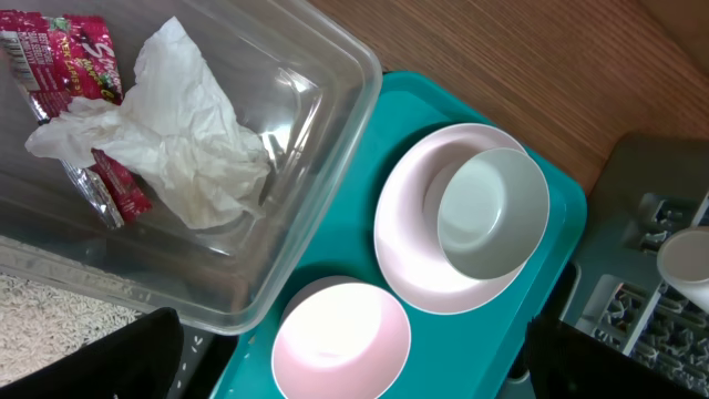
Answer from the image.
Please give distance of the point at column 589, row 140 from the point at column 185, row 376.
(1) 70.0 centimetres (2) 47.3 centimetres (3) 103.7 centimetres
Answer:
(2) 47.3 centimetres
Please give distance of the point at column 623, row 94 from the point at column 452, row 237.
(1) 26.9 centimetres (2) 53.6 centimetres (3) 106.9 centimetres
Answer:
(1) 26.9 centimetres
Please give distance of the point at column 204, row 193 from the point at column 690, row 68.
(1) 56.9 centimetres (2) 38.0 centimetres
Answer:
(1) 56.9 centimetres
